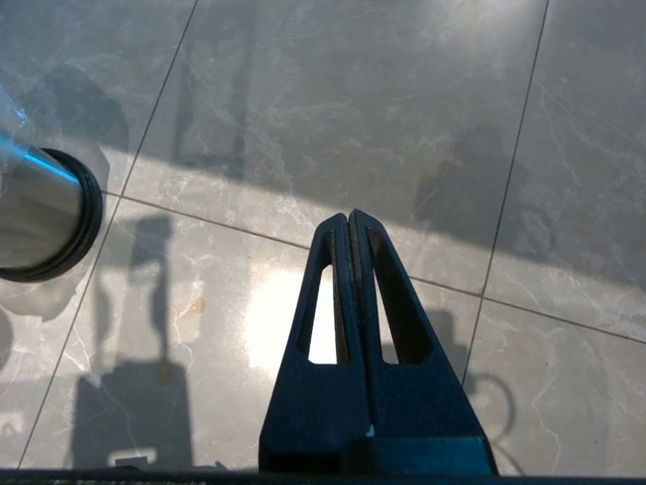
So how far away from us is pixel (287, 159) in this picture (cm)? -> approximately 68.7 centimetres
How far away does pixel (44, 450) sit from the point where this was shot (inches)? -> approximately 24.6 inches
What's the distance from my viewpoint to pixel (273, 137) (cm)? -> approximately 69.6 centimetres
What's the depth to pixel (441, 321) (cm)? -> approximately 61.9 centimetres
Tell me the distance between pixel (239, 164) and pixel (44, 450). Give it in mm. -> approximately 522 millimetres
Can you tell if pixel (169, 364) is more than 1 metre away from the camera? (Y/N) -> N
